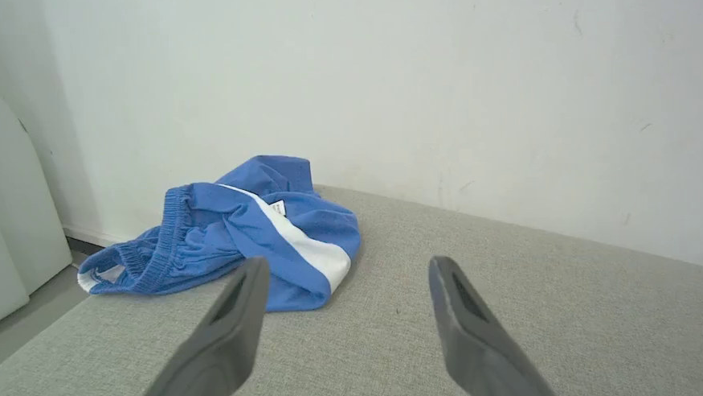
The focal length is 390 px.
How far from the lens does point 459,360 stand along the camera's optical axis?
0.252 feet

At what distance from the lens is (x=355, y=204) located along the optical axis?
0.503 m

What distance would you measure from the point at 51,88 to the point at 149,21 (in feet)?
1.036

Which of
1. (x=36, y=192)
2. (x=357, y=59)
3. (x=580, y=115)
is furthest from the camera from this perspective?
(x=36, y=192)

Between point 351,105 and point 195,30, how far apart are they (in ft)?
0.926

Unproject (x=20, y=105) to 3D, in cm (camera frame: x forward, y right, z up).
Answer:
(88.0, -71.9, 20.0)

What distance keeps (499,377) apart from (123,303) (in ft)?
1.146

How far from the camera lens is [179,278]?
0.332 meters

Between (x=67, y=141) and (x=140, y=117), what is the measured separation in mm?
234

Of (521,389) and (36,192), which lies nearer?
(521,389)

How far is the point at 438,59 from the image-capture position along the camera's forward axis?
1.834 feet

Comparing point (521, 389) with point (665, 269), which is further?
point (665, 269)

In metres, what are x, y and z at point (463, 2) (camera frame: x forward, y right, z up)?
(0.523, 0.143, 0.248)

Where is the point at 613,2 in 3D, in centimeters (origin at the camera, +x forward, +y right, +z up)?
(46.7, 30.7, 23.0)

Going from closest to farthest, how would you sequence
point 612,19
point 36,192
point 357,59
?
point 612,19 → point 357,59 → point 36,192

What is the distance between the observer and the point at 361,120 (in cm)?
63.2

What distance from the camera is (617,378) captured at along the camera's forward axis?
0.826 feet

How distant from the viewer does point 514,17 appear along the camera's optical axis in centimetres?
50.9

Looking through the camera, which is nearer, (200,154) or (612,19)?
(612,19)

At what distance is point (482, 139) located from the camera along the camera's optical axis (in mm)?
580

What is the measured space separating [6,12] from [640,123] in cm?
110.7

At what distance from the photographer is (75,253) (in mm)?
1011

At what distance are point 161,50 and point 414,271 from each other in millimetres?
600
